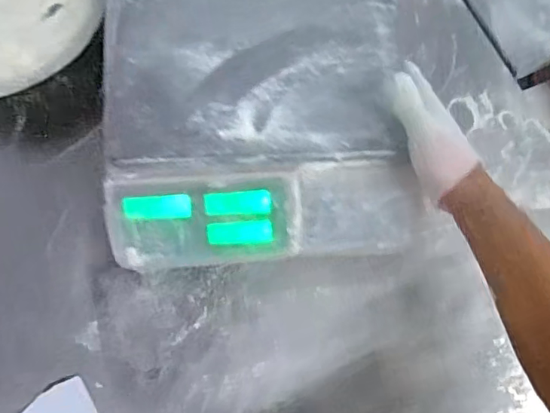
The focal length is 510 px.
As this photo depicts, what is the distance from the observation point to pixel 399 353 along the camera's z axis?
0.59m

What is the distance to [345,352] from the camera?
1.933 ft

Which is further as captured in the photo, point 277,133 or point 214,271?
point 214,271

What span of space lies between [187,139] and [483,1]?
1.539 feet

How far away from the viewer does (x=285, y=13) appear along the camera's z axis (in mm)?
553

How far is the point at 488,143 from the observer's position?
2.109 ft

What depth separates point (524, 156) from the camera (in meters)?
0.63

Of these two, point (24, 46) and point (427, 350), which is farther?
point (24, 46)

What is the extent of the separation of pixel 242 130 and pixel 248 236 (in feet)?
0.39

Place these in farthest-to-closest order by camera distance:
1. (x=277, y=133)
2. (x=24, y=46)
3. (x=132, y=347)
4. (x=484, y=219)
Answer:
(x=24, y=46) > (x=132, y=347) > (x=277, y=133) > (x=484, y=219)

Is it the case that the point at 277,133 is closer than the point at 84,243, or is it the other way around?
the point at 277,133

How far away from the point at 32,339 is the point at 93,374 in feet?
0.27

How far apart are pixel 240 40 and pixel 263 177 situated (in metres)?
0.15

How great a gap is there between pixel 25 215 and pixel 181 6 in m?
0.30

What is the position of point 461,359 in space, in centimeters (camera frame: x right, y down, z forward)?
(21.4, 17.6, 57.8)

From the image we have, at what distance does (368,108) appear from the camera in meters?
0.51

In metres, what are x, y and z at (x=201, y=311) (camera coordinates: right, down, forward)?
(-0.083, 0.119, 0.578)

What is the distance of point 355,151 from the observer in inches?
19.95

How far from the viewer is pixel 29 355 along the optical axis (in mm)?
562

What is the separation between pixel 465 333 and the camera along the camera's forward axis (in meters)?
0.58

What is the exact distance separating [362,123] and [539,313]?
0.766 ft

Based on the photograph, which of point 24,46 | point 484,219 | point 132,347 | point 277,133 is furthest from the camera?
point 24,46

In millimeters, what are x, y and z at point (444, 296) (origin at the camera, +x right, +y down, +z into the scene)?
(199, 105, 592)
